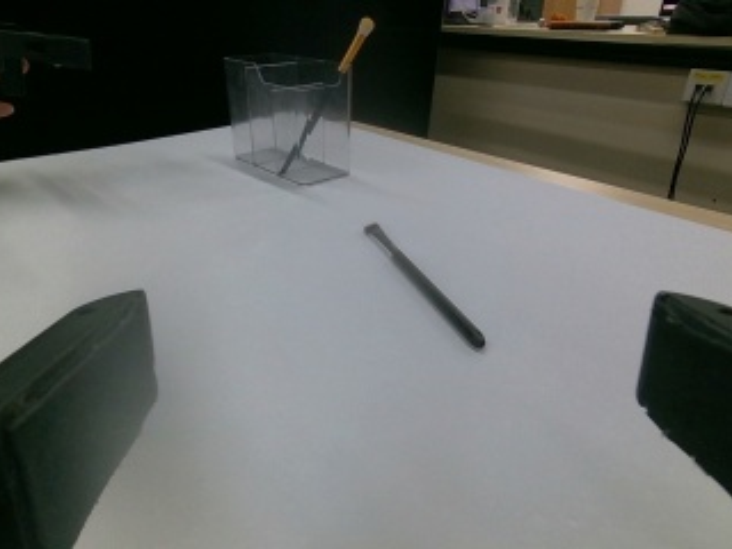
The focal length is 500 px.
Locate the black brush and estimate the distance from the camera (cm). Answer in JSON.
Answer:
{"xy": [424, 284], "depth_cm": 28.9}

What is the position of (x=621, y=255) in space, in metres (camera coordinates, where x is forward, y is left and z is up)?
(0.336, -0.170, 0.013)

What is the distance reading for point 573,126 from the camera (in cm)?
148.0

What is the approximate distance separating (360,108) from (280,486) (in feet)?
3.771

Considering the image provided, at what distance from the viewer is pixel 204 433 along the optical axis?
199 millimetres

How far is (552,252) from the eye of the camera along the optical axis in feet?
1.116

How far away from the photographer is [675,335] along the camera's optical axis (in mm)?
83

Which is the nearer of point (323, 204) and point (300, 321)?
point (300, 321)

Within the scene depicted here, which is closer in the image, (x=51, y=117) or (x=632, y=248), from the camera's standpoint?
(x=632, y=248)

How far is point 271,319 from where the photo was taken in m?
0.269

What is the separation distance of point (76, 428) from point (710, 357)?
0.297 ft

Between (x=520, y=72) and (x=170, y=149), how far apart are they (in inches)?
50.39

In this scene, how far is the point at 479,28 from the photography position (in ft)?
5.060

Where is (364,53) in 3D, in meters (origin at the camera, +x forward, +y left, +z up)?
(1.151, 0.003, 0.513)

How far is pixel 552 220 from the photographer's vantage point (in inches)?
15.19

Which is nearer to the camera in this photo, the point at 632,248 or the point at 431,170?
the point at 632,248

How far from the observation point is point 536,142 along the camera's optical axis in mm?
1566

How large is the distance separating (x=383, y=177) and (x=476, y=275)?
195 mm

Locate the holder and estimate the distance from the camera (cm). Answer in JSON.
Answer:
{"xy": [289, 115], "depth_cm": 43.1}
